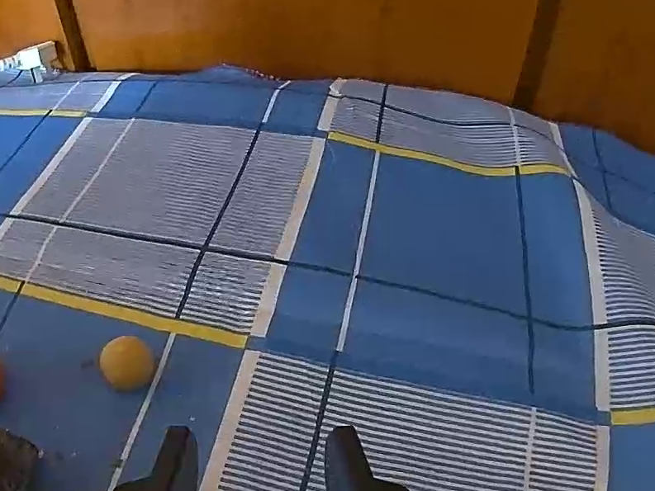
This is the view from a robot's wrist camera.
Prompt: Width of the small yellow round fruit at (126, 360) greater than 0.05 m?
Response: No

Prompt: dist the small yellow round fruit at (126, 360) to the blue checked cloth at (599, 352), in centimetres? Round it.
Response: Roughly 23 cm

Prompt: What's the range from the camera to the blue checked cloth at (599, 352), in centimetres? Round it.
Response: Roughly 21 cm

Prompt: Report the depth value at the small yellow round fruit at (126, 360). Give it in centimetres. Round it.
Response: Roughly 22 cm

